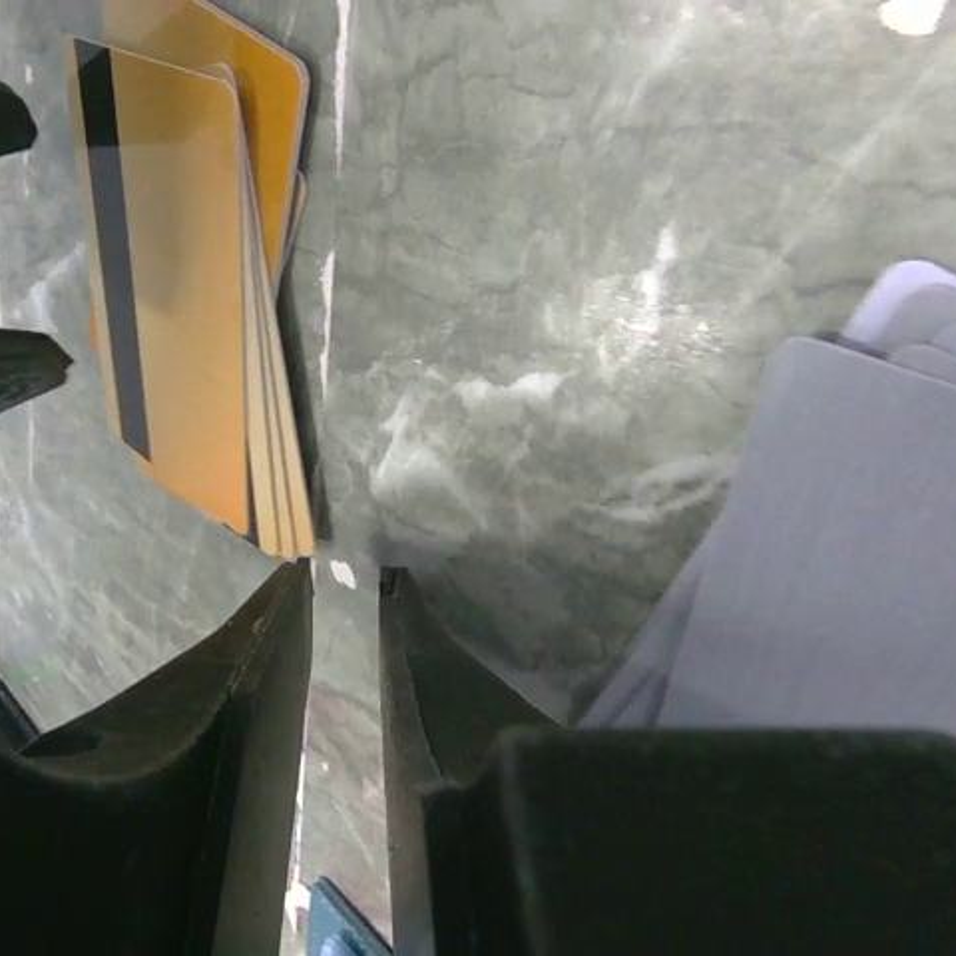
[request] Where is the card near x=949, y=546 left-right relative to the gripper fingers, and how far (cm)? Say it as you would aloud.
[reply] six centimetres to the right
